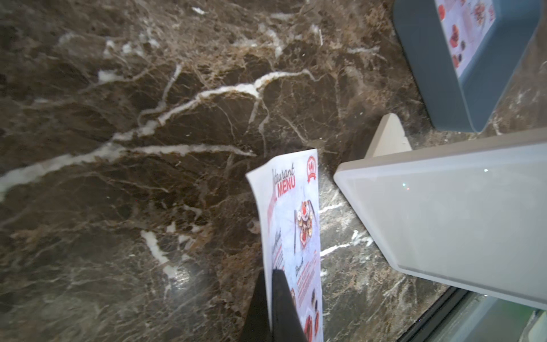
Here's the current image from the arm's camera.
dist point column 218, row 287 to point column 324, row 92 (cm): 18.0
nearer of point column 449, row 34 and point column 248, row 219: point column 248, row 219
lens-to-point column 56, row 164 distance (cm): 10.4
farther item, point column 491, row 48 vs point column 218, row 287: point column 491, row 48
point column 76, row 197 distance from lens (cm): 10.9
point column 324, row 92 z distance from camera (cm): 17.7
